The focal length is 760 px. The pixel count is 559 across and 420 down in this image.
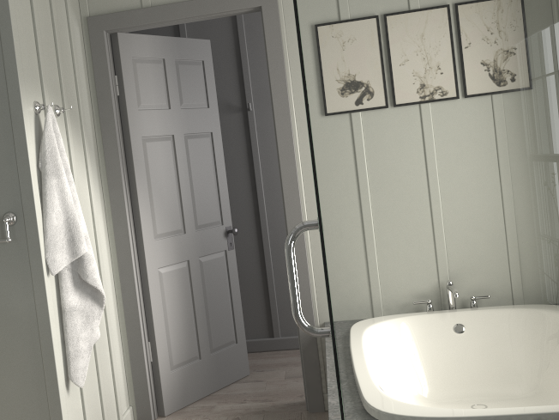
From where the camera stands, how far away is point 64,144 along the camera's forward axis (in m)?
3.44

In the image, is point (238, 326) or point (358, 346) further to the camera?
point (238, 326)

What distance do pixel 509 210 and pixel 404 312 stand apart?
194 mm

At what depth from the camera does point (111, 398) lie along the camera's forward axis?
12.3 feet

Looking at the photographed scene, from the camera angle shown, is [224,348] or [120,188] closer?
[120,188]

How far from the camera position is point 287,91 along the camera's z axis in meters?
3.89

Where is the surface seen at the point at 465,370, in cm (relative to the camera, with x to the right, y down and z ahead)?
(25, 22, 107)

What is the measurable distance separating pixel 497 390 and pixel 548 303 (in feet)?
0.44

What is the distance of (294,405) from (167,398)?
690 millimetres

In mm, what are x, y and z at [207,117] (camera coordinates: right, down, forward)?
(-439, -562, 4574)

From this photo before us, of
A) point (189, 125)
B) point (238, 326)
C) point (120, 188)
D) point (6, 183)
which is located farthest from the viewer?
point (238, 326)

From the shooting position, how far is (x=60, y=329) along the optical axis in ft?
10.3

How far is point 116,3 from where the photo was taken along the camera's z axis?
392cm

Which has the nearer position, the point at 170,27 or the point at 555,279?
the point at 555,279

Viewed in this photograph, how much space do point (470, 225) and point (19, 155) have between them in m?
2.32

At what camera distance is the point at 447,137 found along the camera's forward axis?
105 cm

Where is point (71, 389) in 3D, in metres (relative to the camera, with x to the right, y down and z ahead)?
(-0.90, 0.78, 3.20)

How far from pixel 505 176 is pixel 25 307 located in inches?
95.1

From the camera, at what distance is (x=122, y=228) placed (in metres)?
3.99

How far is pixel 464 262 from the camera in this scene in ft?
3.48

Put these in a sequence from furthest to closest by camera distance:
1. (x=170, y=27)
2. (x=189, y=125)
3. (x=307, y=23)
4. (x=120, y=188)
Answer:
(x=170, y=27) > (x=189, y=125) > (x=120, y=188) > (x=307, y=23)

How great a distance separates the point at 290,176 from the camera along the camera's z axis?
3922 millimetres

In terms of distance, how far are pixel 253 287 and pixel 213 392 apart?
1022 mm
